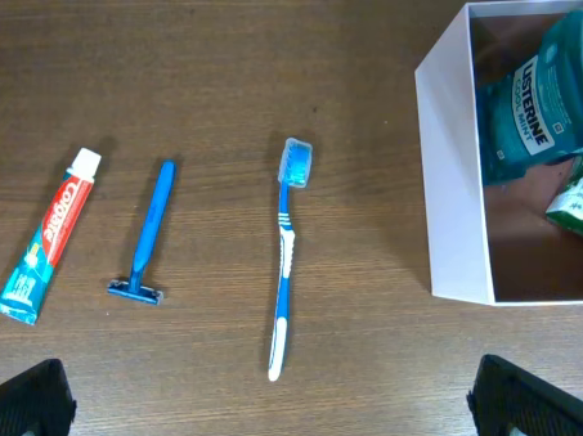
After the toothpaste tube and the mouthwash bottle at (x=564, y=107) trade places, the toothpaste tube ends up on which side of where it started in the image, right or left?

right

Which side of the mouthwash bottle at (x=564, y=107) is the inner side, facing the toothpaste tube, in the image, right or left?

left

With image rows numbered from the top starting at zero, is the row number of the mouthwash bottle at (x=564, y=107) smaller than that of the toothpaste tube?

yes

